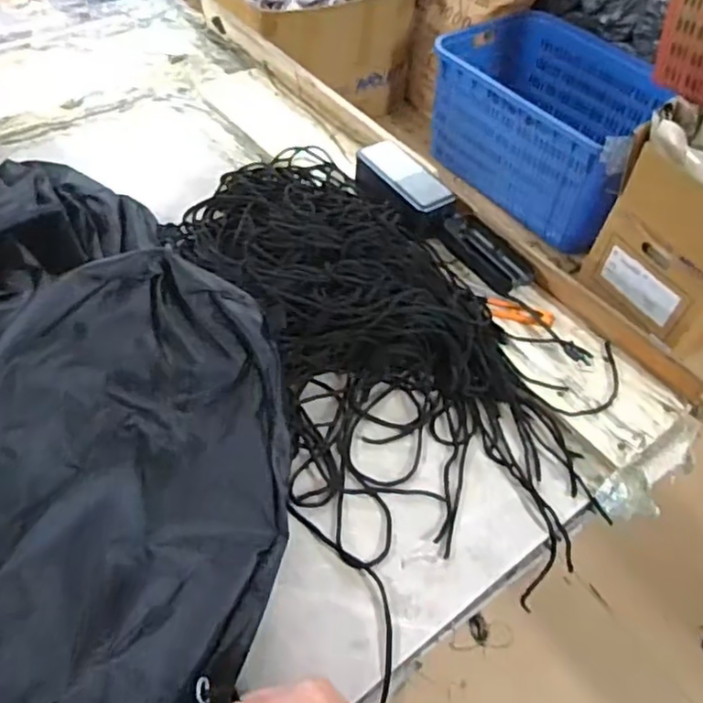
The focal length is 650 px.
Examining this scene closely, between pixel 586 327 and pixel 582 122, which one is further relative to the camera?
pixel 582 122

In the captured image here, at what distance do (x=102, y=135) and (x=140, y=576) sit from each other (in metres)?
0.614

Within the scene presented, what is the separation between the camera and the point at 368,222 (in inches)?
26.24

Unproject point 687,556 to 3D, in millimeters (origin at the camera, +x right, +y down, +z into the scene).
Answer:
(624, 376, 1237)

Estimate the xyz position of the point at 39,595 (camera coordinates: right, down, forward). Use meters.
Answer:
(-0.209, 0.162, 0.436)

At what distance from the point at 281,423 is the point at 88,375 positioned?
0.541 feet

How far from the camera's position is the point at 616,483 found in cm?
56.5

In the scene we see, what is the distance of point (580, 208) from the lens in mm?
1598

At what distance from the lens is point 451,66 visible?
5.474 ft

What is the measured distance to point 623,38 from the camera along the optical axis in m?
1.750

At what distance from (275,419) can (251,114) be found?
0.507m

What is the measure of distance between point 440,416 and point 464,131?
1.410m

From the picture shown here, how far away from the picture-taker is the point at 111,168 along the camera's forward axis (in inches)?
31.22

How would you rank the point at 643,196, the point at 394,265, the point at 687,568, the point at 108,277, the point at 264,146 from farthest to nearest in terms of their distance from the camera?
1. the point at 643,196
2. the point at 687,568
3. the point at 264,146
4. the point at 394,265
5. the point at 108,277

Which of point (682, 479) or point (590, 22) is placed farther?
point (590, 22)

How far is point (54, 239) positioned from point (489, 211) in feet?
4.640

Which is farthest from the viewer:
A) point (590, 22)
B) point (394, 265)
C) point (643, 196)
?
point (590, 22)

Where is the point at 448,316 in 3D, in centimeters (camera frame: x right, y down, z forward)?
(8.9, -3.4, 59.7)

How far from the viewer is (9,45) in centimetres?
93.9

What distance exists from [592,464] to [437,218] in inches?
11.82

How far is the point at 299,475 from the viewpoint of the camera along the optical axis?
1.789 ft

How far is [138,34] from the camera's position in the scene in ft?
3.221

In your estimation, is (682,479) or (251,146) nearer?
(251,146)
